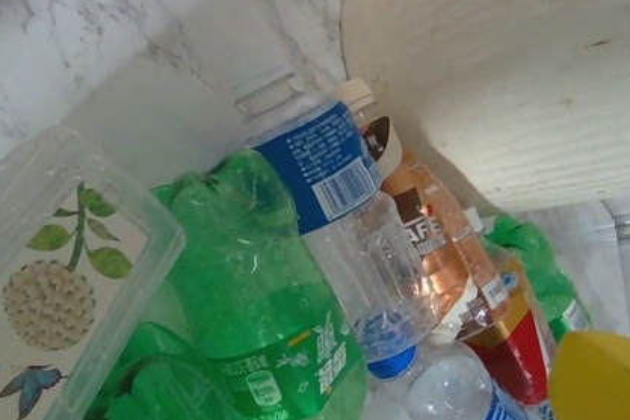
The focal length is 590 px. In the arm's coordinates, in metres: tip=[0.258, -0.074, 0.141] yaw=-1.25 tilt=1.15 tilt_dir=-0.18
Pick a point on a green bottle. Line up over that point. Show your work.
Green bottle: pixel (265, 315)
Where the gripper would land: (36, 378)
Gap right in the picture: about 0.089 m
Gap up in the picture: about 0.028 m
Picture right, in the arm's axes = (cos(yaw), sin(yaw)) = (cos(-1.25), sin(-1.25)) = (0.315, -0.949)
Picture up, in the arm's axes = (-sin(yaw), cos(yaw)) = (0.949, 0.315)
Move = gap right * picture right + gap up * picture up = 0.089 * (0.315, -0.949) + 0.028 * (0.949, 0.315) = (0.055, -0.076) m
Goal = tip + move = (0.258, -0.074) + (0.055, -0.076) = (0.313, -0.150) m
Length of the move = sqrt(0.055^2 + (-0.076)^2) = 0.094 m
Lined up to begin with (within 0.02 m)? 0.094 >= 0.02, so no
